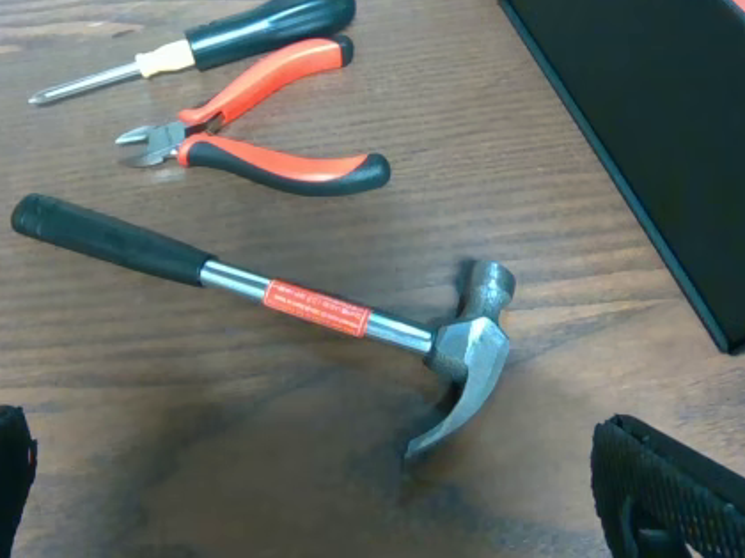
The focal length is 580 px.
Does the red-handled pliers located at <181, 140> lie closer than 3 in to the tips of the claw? no
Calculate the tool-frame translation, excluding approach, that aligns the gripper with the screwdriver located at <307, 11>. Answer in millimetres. 3 mm to the left, then 51 mm up
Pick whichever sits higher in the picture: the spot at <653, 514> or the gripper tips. the gripper tips
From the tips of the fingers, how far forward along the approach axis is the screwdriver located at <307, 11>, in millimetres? 198 mm
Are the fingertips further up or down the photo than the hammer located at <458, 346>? down
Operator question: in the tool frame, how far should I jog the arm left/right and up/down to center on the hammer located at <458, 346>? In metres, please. 0.044 m to the right, then 0.033 m down
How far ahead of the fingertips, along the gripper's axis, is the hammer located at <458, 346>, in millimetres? 71 mm
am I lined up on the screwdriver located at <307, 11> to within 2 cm no
